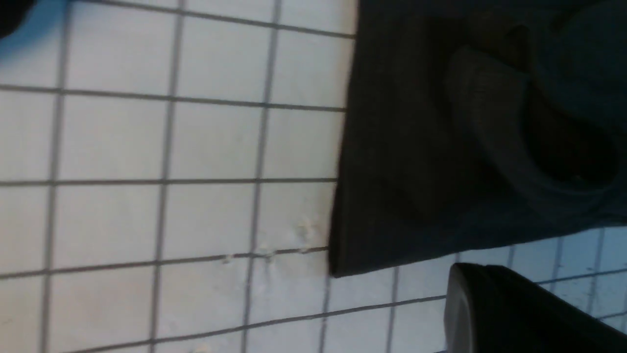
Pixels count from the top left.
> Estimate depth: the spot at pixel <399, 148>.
Around 25.9 cm
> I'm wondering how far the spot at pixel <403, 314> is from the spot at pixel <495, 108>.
Around 13.9 cm
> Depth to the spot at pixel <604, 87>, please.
Around 27.0 cm
